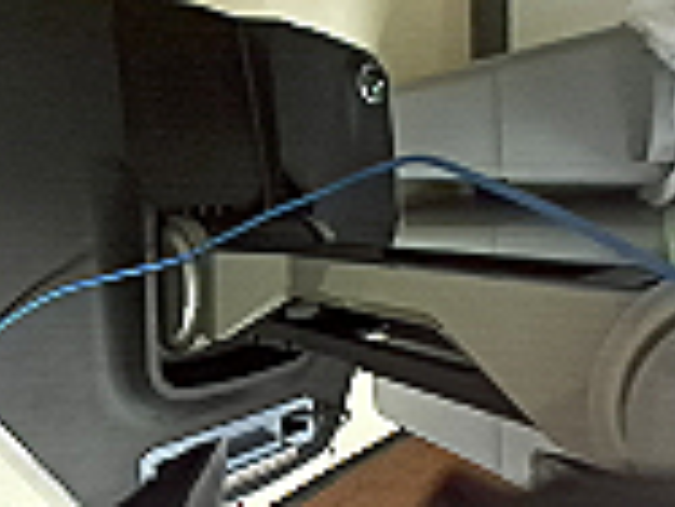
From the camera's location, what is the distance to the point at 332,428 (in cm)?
62.5

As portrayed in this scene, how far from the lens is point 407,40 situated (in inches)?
48.14

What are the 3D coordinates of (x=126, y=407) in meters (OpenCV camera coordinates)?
(-0.189, 0.139, 0.426)

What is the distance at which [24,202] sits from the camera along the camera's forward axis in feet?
1.26

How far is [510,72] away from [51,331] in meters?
0.79

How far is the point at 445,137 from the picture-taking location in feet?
3.16

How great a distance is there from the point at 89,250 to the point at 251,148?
0.24m

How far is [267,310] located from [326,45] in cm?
42.9

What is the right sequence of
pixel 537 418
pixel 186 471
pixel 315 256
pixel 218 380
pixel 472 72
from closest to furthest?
pixel 186 471 < pixel 537 418 < pixel 315 256 < pixel 218 380 < pixel 472 72

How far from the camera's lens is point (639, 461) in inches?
7.46

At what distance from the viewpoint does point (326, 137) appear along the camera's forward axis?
0.64m

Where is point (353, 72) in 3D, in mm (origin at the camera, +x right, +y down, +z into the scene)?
(21, -253, 687)

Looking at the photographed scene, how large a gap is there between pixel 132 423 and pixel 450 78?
0.80 metres

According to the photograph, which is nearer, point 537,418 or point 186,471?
point 186,471

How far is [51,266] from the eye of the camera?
0.39 m

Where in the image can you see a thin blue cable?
(186,256)

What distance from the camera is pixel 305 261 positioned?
0.34 m

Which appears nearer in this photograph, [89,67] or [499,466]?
[89,67]
